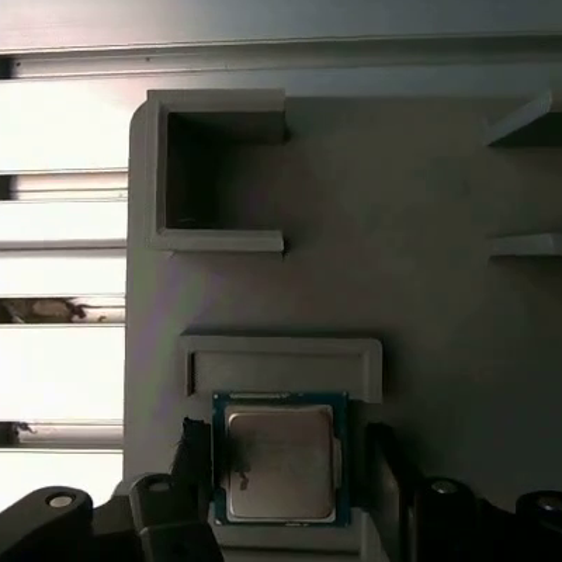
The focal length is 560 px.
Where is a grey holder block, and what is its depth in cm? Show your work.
Location: (222, 364)
Endpoints: (185, 368), (381, 370)
Size in the image = √((381 − 185)² + (370 − 368)²) = 196 px
Actual size ≈ 5.5 cm
Distance from the camera = focal length × actual size / size in the image = 560 × 5.5 / 196 = 15.7 cm
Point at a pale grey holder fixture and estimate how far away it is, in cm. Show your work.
Location: (191, 125)
Endpoints: (211, 90), (211, 250)
Size in the image = 250 − 90 = 160 px
Actual size ≈ 3.9 cm
Distance from the camera = focal length × actual size / size in the image = 560 × 3.9 / 160 = 13.7 cm
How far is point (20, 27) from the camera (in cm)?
18.1
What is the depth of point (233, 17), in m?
0.18
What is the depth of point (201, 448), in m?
0.13
